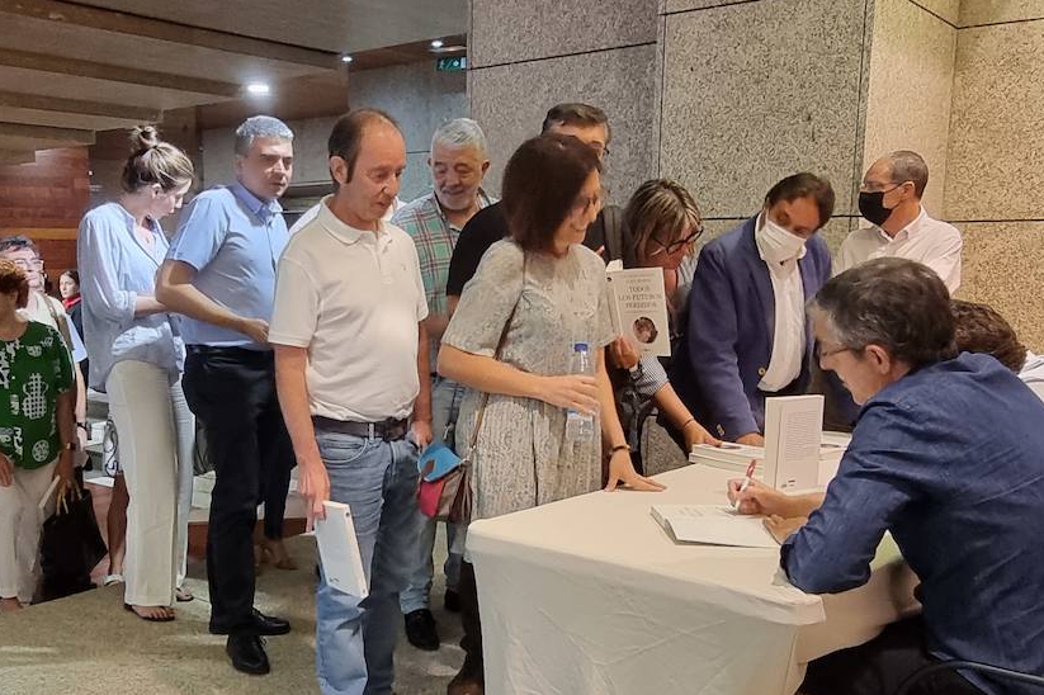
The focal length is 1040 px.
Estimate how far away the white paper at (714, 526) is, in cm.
183.1
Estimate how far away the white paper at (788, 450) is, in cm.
202.7
